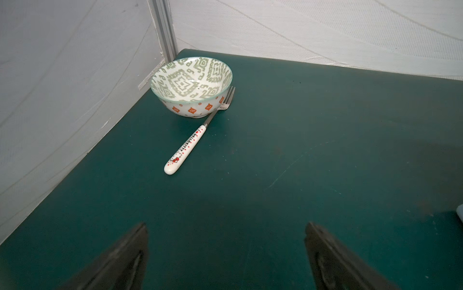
How far left or right of the fingertips is the patterned bowl near 190,83? -> Left 72 millimeters
my fingertips and the fork near 172,165: how far apart? -> 121 millimeters
How far is the patterned bowl near 190,83 from where the picture was taken? -> 302 millimeters
